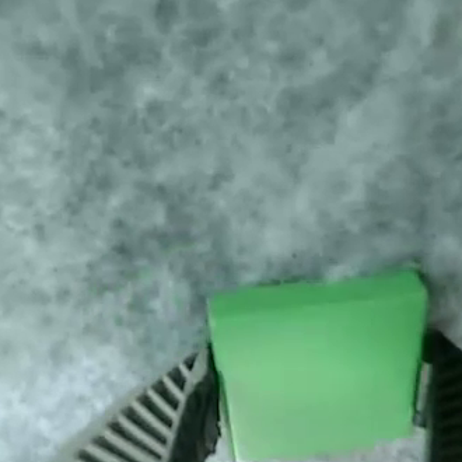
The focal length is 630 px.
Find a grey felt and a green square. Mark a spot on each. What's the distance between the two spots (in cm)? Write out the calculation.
Grey felt: at (95, 137), depth ≈ 9.1 cm
Green square: at (317, 359), depth ≈ 11.0 cm
Offset in the image plane ≈ 4.7 cm
Depth offset = 11.0 − 9.1 = 1.9 cm
Distance = √(offset in the image plane² + depth offset²) = √(4.7² + 1.9²) = 5.1 cm
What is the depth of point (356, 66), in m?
0.089
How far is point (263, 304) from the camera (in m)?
0.105
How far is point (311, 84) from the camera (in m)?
0.090
